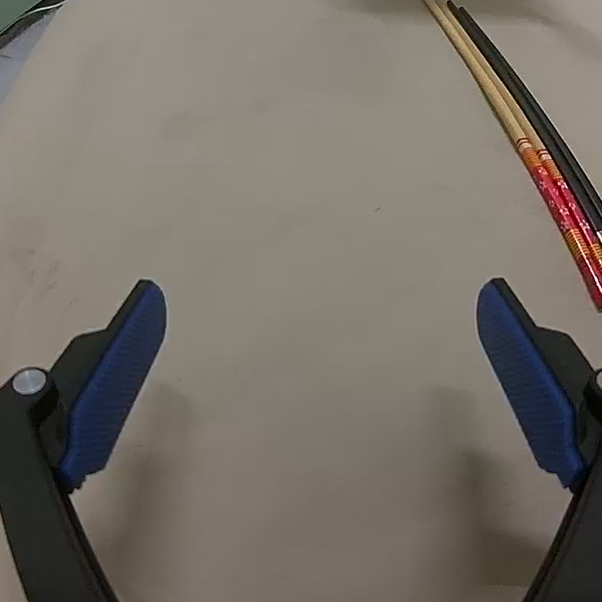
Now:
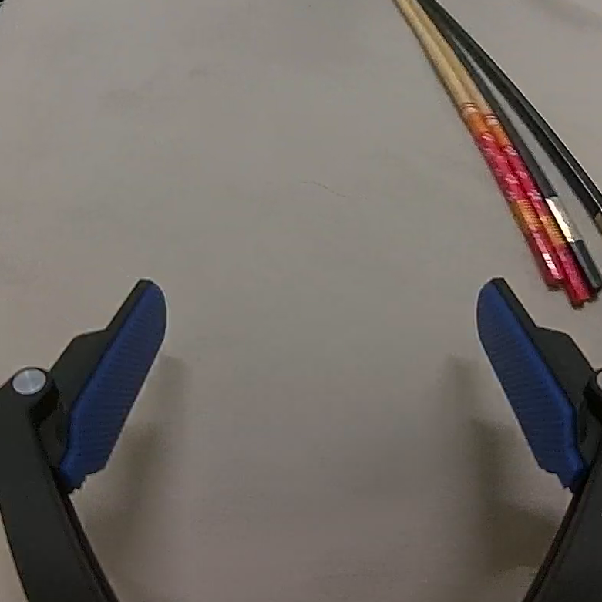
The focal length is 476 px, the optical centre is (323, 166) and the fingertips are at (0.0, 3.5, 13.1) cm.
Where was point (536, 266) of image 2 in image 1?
[586, 290]
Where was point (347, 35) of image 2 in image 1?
[397, 67]
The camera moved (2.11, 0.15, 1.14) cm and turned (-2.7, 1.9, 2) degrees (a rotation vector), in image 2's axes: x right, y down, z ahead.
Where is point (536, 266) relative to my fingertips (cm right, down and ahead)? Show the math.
Same point in image 1: (586, 290)
Lens distortion: too large to triangulate
Depth ≈ 14.1 cm
Right of the camera ≈ 6.9 cm
Down from the camera ≈ 3.3 cm
From the fingertips = (right, down, depth) - fingertips = (6.9, 3.3, 14.1) - (0.0, 3.5, 13.1) = (6.9, -0.2, 1.0) cm
Would closing now pinch that exact spot? no
